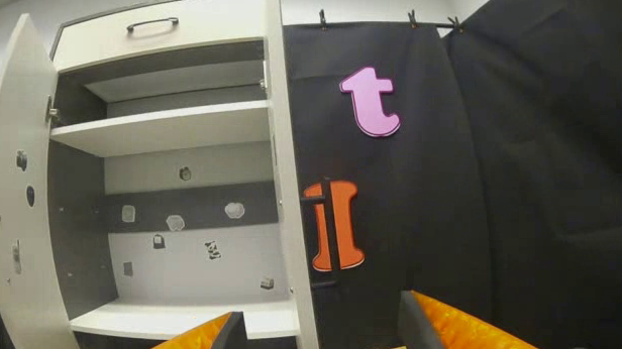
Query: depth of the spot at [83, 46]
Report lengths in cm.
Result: Along the camera's viewing axis, the spot at [83, 46] is 51.4 centimeters out.
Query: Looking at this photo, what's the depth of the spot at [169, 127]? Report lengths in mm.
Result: In camera coordinates, the spot at [169, 127] has a depth of 554 millimeters.
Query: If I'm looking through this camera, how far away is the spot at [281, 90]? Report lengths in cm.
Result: From the lens, the spot at [281, 90] is about 28.6 centimeters away.
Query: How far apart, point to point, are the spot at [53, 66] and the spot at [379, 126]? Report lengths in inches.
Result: Measured in 3D, the distance from the spot at [53, 66] to the spot at [379, 126] is 34.2 inches.
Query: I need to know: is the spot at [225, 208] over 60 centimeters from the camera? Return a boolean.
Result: true
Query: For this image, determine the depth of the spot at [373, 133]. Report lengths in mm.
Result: Looking through the camera, the spot at [373, 133] is about 929 millimeters away.
